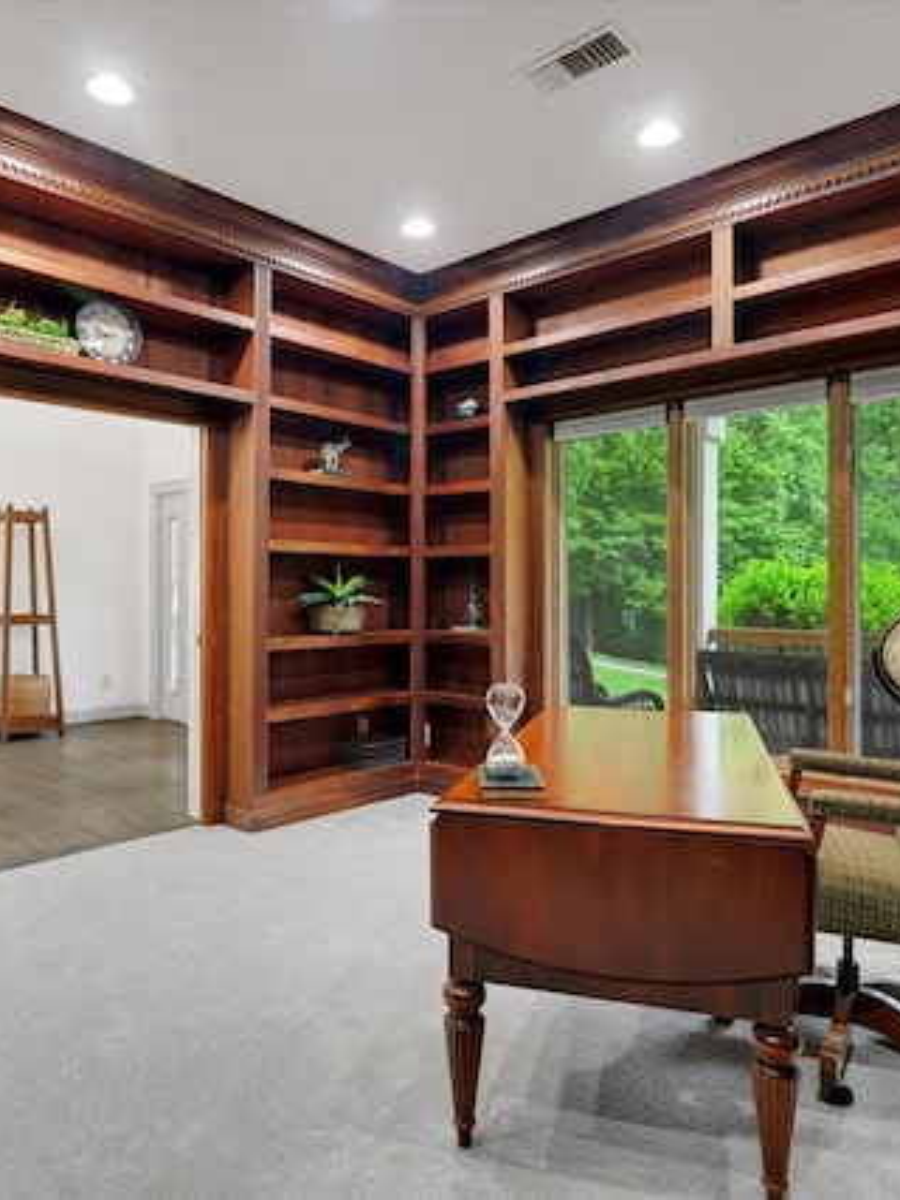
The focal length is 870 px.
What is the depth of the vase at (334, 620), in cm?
472.3
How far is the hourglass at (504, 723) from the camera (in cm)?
197.7
